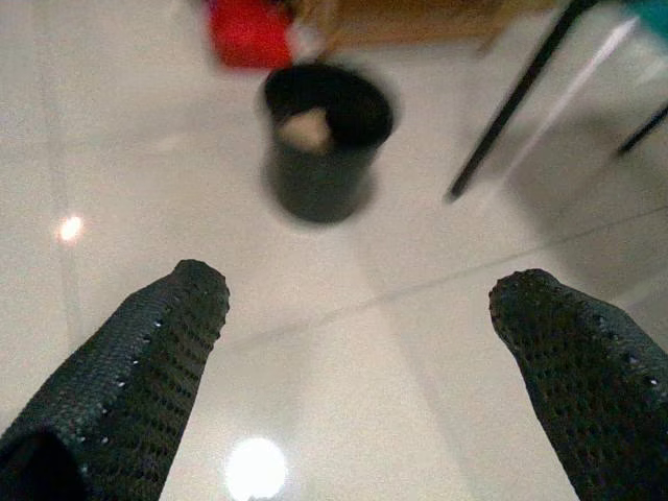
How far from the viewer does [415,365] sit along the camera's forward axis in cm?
75.4

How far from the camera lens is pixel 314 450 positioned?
0.657 metres

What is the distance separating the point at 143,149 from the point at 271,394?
59.1 cm

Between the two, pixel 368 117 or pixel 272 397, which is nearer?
pixel 272 397

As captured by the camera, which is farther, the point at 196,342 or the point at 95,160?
the point at 95,160

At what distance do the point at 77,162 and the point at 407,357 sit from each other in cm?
77.2

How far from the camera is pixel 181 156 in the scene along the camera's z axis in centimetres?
91.8

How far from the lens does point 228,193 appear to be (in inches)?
34.96

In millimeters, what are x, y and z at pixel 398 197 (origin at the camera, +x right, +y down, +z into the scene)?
(141, -107, 947)

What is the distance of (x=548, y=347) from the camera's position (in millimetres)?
82

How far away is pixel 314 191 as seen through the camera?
2.559ft

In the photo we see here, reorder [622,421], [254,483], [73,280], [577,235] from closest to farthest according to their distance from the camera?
[622,421] → [254,483] → [73,280] → [577,235]

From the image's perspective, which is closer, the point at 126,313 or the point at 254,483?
the point at 126,313

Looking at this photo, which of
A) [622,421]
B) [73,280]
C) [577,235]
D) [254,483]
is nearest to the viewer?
[622,421]

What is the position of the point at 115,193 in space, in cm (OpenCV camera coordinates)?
(-44.3, -10.5, 84.7)

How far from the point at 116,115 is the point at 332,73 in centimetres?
51.0

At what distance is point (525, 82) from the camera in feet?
2.362

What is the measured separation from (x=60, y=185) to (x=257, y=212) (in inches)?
15.52

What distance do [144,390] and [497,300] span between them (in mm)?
78

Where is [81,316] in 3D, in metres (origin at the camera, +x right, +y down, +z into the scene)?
(-0.432, 0.121, 0.716)

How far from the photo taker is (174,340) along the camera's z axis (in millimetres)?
73

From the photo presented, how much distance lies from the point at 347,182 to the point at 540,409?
712 millimetres

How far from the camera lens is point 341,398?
0.704m
